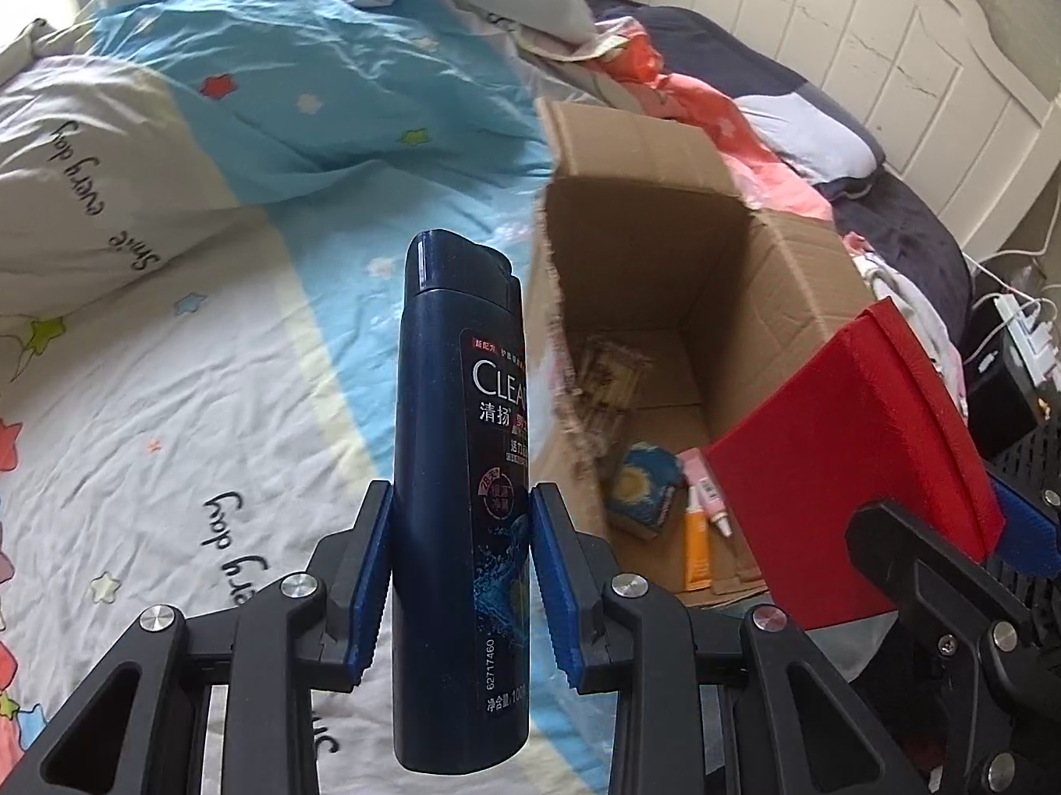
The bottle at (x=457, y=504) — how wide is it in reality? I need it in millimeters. Best guess: 32 mm.
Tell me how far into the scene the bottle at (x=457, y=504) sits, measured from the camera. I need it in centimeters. Estimated at 10 cm.
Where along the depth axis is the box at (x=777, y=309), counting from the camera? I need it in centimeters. I'd estimate 27 cm.
